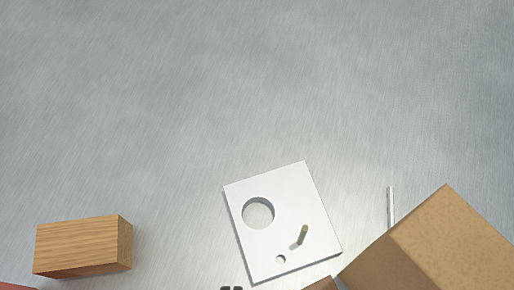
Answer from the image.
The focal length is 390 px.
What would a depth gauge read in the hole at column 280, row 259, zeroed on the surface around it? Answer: about 0.9 cm
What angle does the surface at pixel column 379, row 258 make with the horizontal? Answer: about 90°
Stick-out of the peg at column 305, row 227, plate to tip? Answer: about 4.9 cm
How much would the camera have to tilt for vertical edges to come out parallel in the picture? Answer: about 65°
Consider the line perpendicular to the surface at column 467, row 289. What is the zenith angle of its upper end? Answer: about 0°
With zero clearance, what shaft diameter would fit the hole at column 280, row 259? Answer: about 0.8 cm
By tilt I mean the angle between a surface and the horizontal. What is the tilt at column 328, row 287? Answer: about 0°
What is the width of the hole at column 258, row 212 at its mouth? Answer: about 2.7 cm
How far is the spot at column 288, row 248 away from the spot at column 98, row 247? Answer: about 14.0 cm
